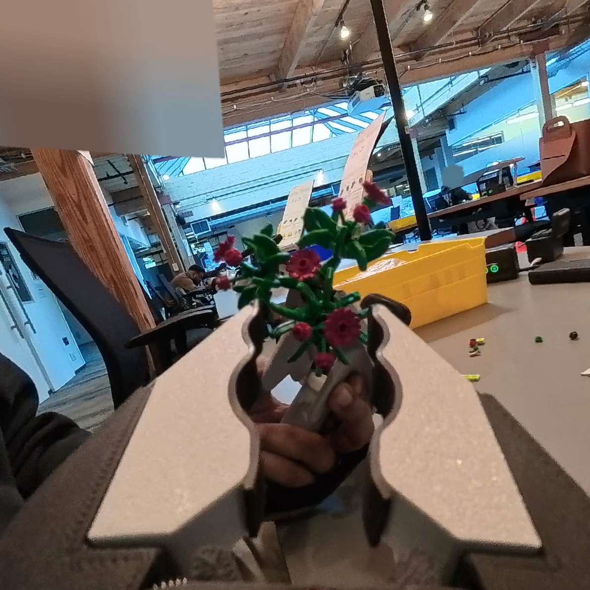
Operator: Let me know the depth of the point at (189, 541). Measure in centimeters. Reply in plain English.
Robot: 6.0 cm from the camera.
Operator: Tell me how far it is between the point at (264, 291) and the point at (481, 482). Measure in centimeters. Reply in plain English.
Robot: About 12.4 cm apart.
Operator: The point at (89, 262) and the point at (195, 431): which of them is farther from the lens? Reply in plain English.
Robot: It's the point at (89, 262).
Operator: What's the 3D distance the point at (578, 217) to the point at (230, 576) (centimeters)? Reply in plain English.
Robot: Around 287.3 cm, point to point.
